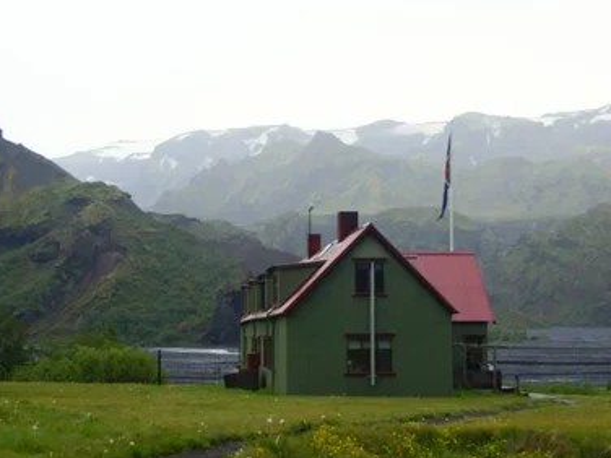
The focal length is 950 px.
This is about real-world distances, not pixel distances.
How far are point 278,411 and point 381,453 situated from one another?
37.0 ft

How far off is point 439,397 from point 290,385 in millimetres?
8112

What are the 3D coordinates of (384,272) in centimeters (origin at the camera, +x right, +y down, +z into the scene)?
(437, 240, 5255)

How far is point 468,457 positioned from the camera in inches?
998

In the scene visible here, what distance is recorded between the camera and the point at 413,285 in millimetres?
52568

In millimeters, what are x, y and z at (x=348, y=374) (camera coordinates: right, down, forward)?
(2338, 7893, 51361)

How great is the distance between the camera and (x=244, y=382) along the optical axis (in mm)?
59783

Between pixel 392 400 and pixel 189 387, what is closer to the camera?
pixel 392 400

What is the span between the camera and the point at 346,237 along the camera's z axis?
57.5 meters

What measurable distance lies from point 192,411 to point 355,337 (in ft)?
59.8

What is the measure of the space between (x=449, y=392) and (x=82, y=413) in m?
27.2

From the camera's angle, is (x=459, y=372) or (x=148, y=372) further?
(x=148, y=372)

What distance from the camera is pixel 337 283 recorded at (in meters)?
52.1

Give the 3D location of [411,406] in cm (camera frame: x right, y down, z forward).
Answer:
(452, 756, 4011)

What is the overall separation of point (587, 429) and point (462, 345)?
27.7 meters

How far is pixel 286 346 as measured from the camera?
51.2m

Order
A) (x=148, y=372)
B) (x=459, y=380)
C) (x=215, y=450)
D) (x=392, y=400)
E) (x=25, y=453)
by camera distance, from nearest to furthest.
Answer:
1. (x=25, y=453)
2. (x=215, y=450)
3. (x=392, y=400)
4. (x=459, y=380)
5. (x=148, y=372)

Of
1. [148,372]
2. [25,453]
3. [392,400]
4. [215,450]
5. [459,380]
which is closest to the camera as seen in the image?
[25,453]

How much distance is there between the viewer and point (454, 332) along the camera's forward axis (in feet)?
194

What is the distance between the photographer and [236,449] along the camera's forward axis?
82.9ft

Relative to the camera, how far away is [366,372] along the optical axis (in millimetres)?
51416

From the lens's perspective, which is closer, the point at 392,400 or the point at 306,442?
the point at 306,442

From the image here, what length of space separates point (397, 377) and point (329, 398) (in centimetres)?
734
